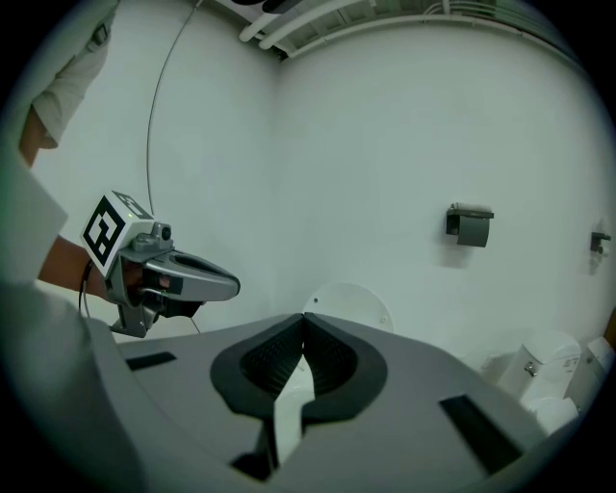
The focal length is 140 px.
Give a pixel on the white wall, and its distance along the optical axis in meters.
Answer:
[385, 144], 0.562 meters

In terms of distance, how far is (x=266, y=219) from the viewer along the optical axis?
1.004 meters

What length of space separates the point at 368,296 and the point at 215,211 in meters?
0.814

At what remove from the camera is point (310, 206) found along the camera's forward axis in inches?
33.36

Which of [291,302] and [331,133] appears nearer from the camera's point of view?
[331,133]

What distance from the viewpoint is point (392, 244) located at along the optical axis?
0.611 metres

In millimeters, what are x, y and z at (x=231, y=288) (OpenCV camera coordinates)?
(-83, 49, 146)

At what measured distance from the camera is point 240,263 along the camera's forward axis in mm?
849

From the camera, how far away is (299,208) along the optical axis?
0.893m

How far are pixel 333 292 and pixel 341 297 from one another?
0.107 feet

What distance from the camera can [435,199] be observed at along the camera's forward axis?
0.478m

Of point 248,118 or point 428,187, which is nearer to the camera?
point 428,187

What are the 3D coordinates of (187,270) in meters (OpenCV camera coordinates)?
(-0.119, 0.026, 0.119)

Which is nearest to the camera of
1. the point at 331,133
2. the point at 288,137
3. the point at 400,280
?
the point at 400,280

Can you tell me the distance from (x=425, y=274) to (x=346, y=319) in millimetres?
416

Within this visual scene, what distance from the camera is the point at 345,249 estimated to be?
0.751 meters

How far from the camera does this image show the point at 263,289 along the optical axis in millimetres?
1015

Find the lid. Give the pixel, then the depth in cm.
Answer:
(361, 303), 44.0 cm

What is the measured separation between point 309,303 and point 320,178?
0.657 metres
